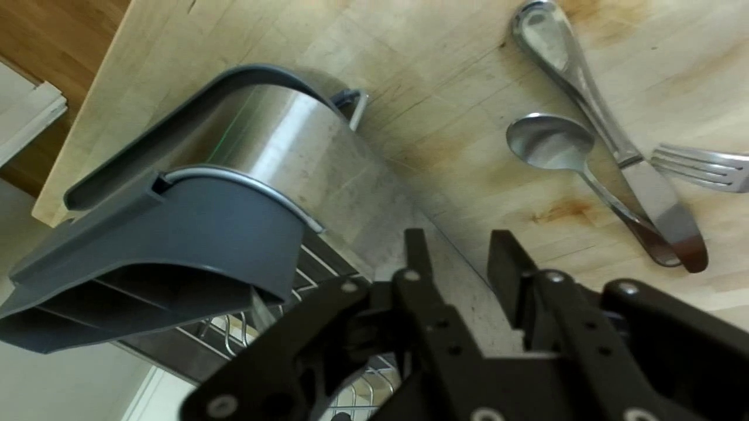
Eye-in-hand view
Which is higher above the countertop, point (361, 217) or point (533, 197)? point (361, 217)
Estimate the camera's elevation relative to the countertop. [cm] approximately 23cm
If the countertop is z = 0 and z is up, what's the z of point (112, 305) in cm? approximately 13cm
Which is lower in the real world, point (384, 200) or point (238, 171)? point (384, 200)
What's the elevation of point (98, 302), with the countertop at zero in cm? approximately 13cm
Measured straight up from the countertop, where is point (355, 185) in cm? approximately 9cm
